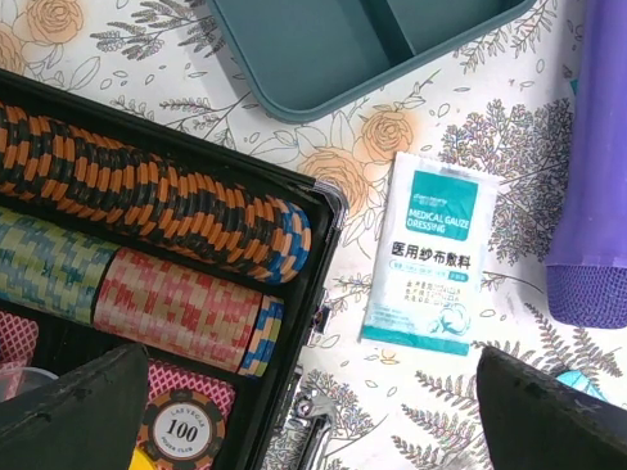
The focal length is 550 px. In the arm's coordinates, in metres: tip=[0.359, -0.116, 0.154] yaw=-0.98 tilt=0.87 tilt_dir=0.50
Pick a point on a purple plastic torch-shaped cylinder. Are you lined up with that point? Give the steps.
Purple plastic torch-shaped cylinder: at (598, 262)
Spot straight below the gripper: (285, 328)
Error right in the image ≈ 0.147 m
Error up in the image ≈ 0.030 m
Image right, in the arm's axes = (cos(yaw), sin(yaw)) = (cos(-0.98), sin(-0.98)) = (0.557, -0.830)
Image up, in the arm's axes = (-sin(yaw), cos(yaw)) = (0.830, 0.557)
Move = error right · image right + error up · image up = 0.147 · (0.557, -0.830) + 0.030 · (0.830, 0.557) = (0.107, -0.105) m
New position = tip + move = (0.359, -0.116) + (0.107, -0.105) = (0.466, -0.221) m
Length of the move = √(0.107² + (-0.105)²) = 0.150 m
Lined up (within 0.02 m)? 0.150 ≥ 0.02, so no
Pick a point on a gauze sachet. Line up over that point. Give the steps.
Gauze sachet: at (438, 215)
Spot straight below the gripper: (285, 328)
Error right in the image ≈ 0.083 m
Error up in the image ≈ 0.057 m
Image right, in the arm's axes = (cos(yaw), sin(yaw)) = (cos(-0.98), sin(-0.98)) = (0.557, -0.830)
Image up, in the arm's axes = (-sin(yaw), cos(yaw)) = (0.830, 0.557)
Move = error right · image right + error up · image up = 0.083 · (0.557, -0.830) + 0.057 · (0.830, 0.557) = (0.094, -0.037) m
New position = tip + move = (0.359, -0.116) + (0.094, -0.037) = (0.453, -0.153) m
Length of the move = √(0.094² + (-0.037)²) = 0.101 m
Lined up before moving (within 0.02 m)? 0.101 ≥ 0.02, so no
